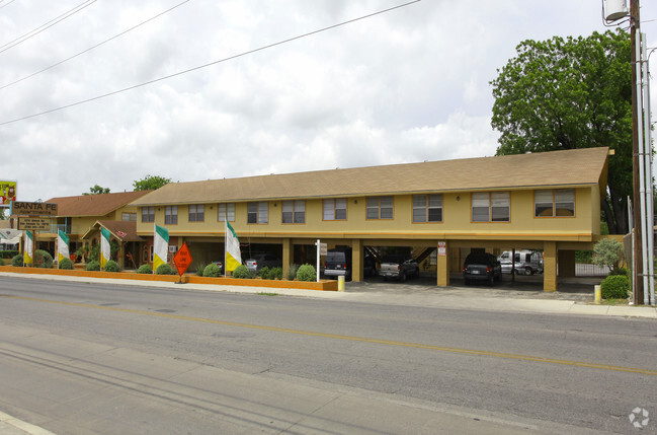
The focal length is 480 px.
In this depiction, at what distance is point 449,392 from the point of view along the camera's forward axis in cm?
688

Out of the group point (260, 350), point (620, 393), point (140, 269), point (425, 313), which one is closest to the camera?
point (620, 393)

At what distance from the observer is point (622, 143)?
3497cm

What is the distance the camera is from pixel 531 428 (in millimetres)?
5605

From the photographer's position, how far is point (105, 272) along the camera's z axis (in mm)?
32750

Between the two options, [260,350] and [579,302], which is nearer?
[260,350]

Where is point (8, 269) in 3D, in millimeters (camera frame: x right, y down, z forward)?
(-26587, 4291, 39844)

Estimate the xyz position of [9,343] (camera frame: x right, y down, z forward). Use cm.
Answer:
(-699, 275, 1051)

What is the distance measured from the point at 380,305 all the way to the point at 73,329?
34.4 feet

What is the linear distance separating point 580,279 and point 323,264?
18871mm

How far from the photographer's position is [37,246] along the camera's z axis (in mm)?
58219

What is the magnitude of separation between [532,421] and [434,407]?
3.93ft

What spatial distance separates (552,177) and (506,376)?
1843 cm

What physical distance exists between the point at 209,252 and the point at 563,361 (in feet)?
120

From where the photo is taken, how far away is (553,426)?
5.67 meters

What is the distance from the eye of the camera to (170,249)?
39.1 metres

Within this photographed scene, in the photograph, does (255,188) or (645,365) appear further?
(255,188)

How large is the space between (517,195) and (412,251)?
18.0 metres

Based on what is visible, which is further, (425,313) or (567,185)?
(567,185)

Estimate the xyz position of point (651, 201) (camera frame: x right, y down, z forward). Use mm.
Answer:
(11620, -583, 17250)

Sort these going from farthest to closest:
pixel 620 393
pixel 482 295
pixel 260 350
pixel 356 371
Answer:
pixel 482 295, pixel 260 350, pixel 356 371, pixel 620 393

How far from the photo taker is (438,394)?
6.80 m

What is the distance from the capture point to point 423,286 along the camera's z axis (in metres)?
26.8
